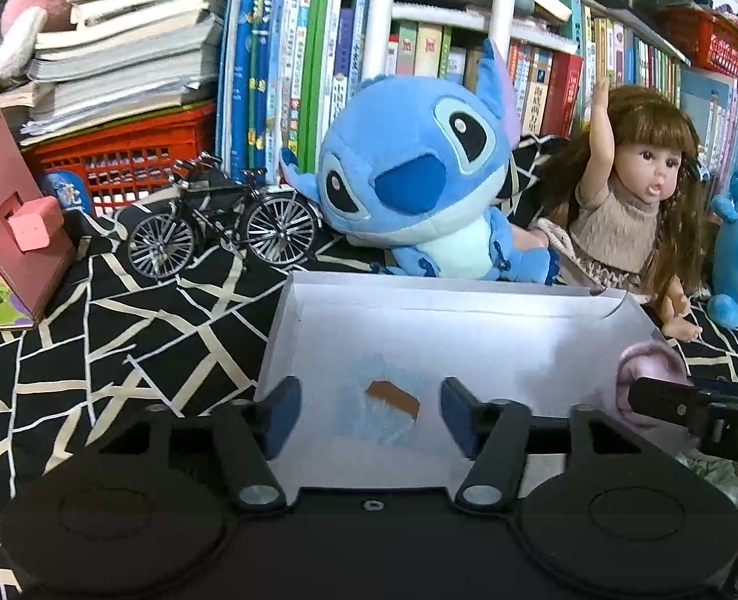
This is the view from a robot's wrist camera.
[request] Give me the range from the camera to the long-haired doll near (631, 194). Reply in plain English.
[reply] Measured from the camera, the long-haired doll near (631, 194) is 28.0 cm away.
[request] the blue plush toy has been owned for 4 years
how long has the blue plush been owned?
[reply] 4 years
[request] Is the blue Stitch plush near (416, 184) out past 50 cm from the camera? (Y/N)
[reply] N
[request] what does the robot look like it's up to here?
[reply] maybe moving items into or out of a box
[request] i need the depth for the white open box near (478, 312)
Reply in plain English.
[reply] The white open box near (478, 312) is at a depth of 28.7 cm.
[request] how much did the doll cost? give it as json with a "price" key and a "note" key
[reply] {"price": null, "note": "can't tell the price from the photo"}
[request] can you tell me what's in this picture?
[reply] a black gripper is over an open white box on a patterned black cloth, with a blue plush toy, a doll, a model bicycle and shelves of books behind it.
